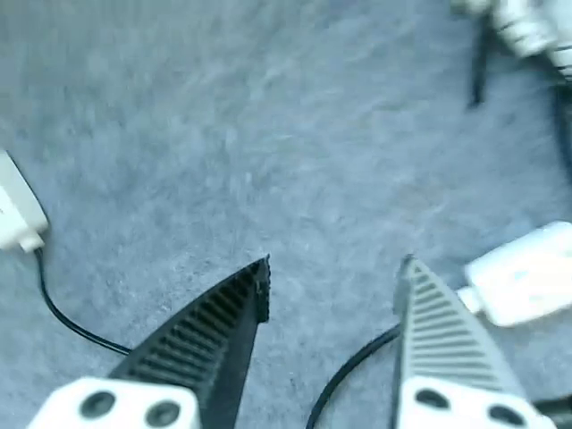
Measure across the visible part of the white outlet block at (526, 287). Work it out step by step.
Real size ≈ 3.3 cm
Endpoints: (507, 243), (539, 316)
Size in pixels = √((539 - 507)² + (316 - 243)²) = 80 px
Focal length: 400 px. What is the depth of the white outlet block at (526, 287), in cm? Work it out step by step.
Depth = focal length · real size / size in pixels = 400 · 3.3 / 80 = 16.5 cm
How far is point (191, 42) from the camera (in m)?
0.196
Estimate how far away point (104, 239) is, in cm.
24.0
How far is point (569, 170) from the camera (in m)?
0.174
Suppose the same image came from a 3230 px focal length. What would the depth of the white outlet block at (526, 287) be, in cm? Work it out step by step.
Depth = focal length · real size / size in pixels = 3230 · 3.3 / 80 = 133.2 cm
